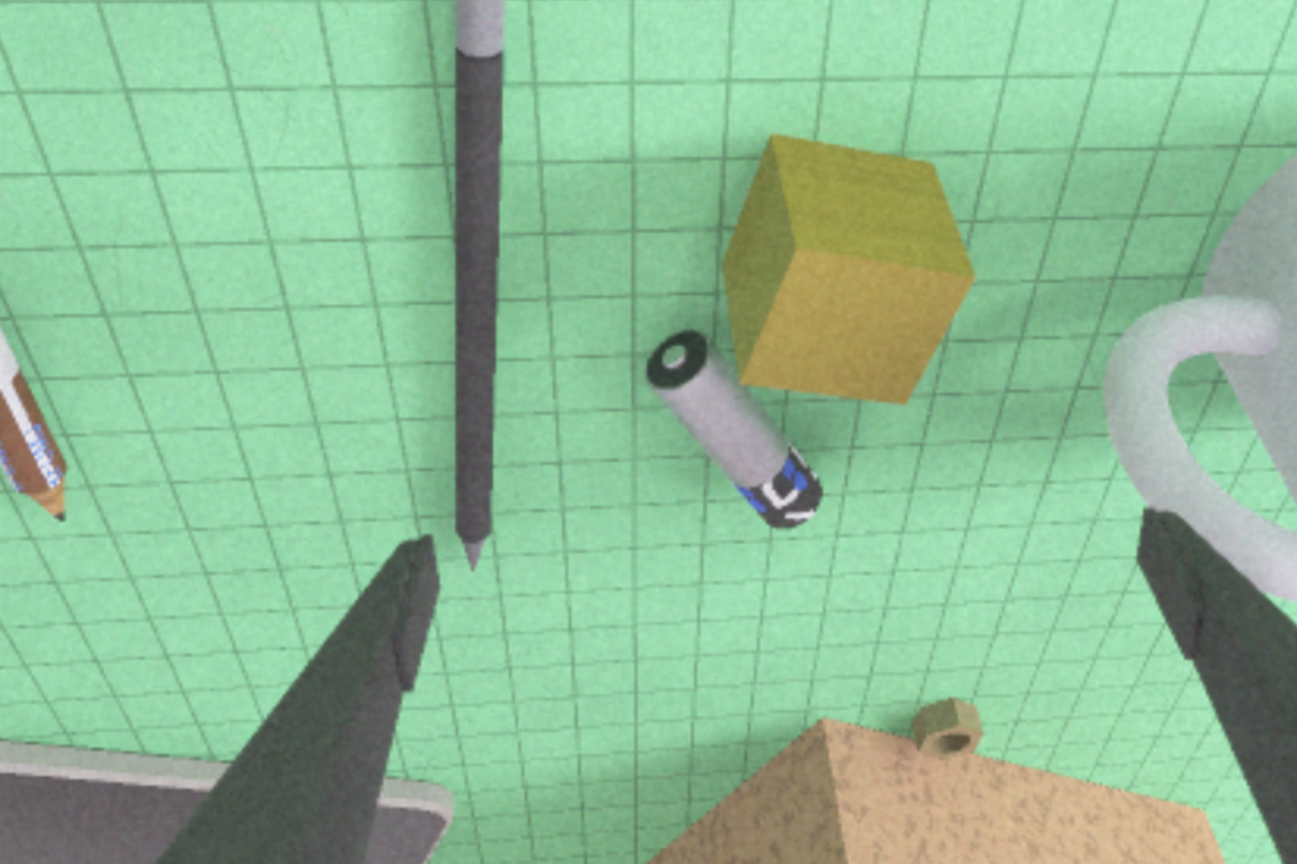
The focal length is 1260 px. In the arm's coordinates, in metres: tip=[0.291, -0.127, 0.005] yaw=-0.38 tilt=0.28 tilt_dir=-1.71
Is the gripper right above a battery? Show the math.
Battery: pixel (733, 428)
Going straight down, the gripper lands at: (759, 364)
Offset right in the picture ≈ -0.003 m
Offset up in the picture ≈ -0.033 m
Picture right, in the arm's axes = (cos(yaw), sin(yaw)) = (cos(-0.38), sin(-0.38)) = (0.929, -0.371)
Picture up, in the arm's axes = (-sin(yaw), cos(yaw)) = (0.371, 0.929)
Move = offset right * picture right + offset up * picture up = -0.003 * (0.929, -0.371) + (-0.033) * (0.371, 0.929) = (-0.015, -0.030) m
Target = tip + move = (0.291, -0.127) + (-0.015, -0.030) = (0.276, -0.157) m
Distance to move = sqrt((-0.015)^2 + (-0.030)^2) = 0.034 m
Lined up (within 0.02 m)? 0.034 >= 0.02, so no
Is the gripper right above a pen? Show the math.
Pen: pixel (475, 234)
Going straight down, the gripper lands at: (759, 364)
Offset right in the picture ≈ -0.044 m
Offset up in the picture ≈ 0.014 m
Picture right, in the arm's axes = (cos(yaw), sin(yaw)) = (cos(-0.38), sin(-0.38)) = (0.929, -0.371)
Picture up, in the arm's axes = (-sin(yaw), cos(yaw)) = (0.371, 0.929)
Move = offset right * picture right + offset up * picture up = -0.044 * (0.929, -0.371) + 0.014 * (0.371, 0.929) = (-0.036, 0.029) m
Target = tip + move = (0.291, -0.127) + (-0.036, 0.029) = (0.255, -0.098) m
Distance to move = sqrt((-0.036)^2 + 0.029^2) = 0.046 m
Lined up (within 0.02 m)? 0.046 >= 0.02, so no
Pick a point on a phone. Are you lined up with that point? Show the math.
Phone: pixel (76, 821)
Going straight down, the gripper lands at: (759, 364)
Offset right in the picture ≈ -0.170 m
Offset up in the picture ≈ -0.166 m
Picture right, in the arm's axes = (cos(yaw), sin(yaw)) = (cos(-0.38), sin(-0.38)) = (0.929, -0.371)
Picture up, in the arm's axes = (-sin(yaw), cos(yaw)) = (0.371, 0.929)
Move = offset right * picture right + offset up * picture up = -0.170 * (0.929, -0.371) + (-0.166) * (0.371, 0.929) = (-0.220, -0.091) m
Target = tip + move = (0.291, -0.127) + (-0.220, -0.091) = (0.071, -0.218) m
Distance to move = sqrt((-0.220)^2 + (-0.091)^2) = 0.238 m
Lined up (within 0.02 m)? 0.238 >= 0.02, so no
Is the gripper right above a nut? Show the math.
Nut: pixel (946, 730)
Going straight down, the gripper lands at: (759, 364)
Offset right in the picture ≈ 0.053 m
Offset up in the picture ≈ -0.167 m
Picture right, in the arm's axes = (cos(yaw), sin(yaw)) = (cos(-0.38), sin(-0.38)) = (0.929, -0.371)
Picture up, in the arm's axes = (-sin(yaw), cos(yaw)) = (0.371, 0.929)
Move = offset right * picture right + offset up * picture up = 0.053 * (0.929, -0.371) + (-0.167) * (0.371, 0.929) = (-0.013, -0.175) m
Target = tip + move = (0.291, -0.127) + (-0.013, -0.175) = (0.278, -0.302) m
Distance to move = sqrt((-0.013)^2 + (-0.175)^2) = 0.175 m
Lined up (within 0.02 m)? 0.175 >= 0.02, so no
